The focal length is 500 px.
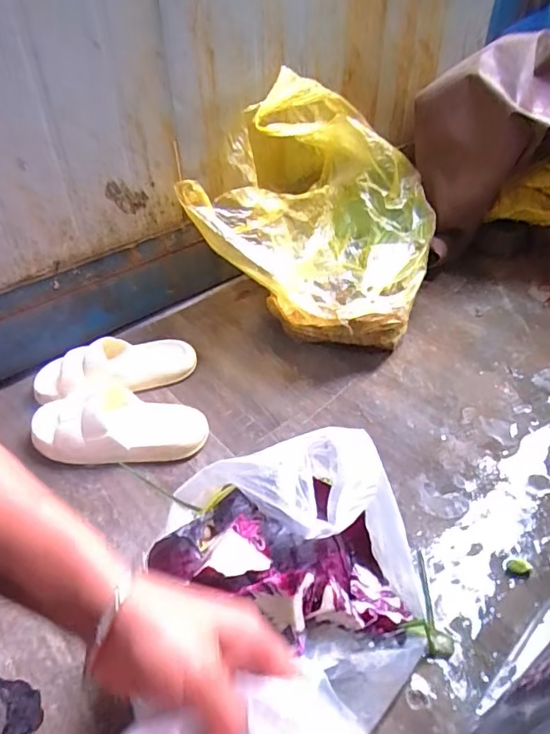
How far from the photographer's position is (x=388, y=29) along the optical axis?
1008 mm

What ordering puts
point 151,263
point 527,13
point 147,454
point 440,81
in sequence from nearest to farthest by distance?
point 147,454, point 151,263, point 440,81, point 527,13

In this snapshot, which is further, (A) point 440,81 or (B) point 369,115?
(B) point 369,115

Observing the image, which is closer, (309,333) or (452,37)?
(309,333)

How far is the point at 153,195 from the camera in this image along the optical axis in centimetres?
79.7

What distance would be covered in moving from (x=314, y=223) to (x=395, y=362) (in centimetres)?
29.7

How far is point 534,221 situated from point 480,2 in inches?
21.79

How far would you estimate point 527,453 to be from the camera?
2.206 ft

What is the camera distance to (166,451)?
677 millimetres

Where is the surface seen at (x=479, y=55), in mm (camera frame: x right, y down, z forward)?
(389, -594, 947)

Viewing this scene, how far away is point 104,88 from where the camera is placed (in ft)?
2.659

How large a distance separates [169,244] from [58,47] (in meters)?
0.315

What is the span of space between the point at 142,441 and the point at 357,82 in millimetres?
825

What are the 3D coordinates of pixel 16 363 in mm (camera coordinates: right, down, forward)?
(-402, -5, 787)

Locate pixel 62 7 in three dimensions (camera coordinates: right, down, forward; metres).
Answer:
(-0.271, -0.459, 0.640)

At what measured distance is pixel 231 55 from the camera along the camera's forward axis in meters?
0.797

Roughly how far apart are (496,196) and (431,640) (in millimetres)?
819

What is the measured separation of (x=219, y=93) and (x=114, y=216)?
301mm

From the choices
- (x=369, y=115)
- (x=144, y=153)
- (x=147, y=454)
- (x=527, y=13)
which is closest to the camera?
(x=147, y=454)

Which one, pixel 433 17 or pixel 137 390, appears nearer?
pixel 137 390

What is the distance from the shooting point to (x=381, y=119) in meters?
1.127

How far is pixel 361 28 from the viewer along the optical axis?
0.944m

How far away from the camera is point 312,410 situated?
0.759 meters
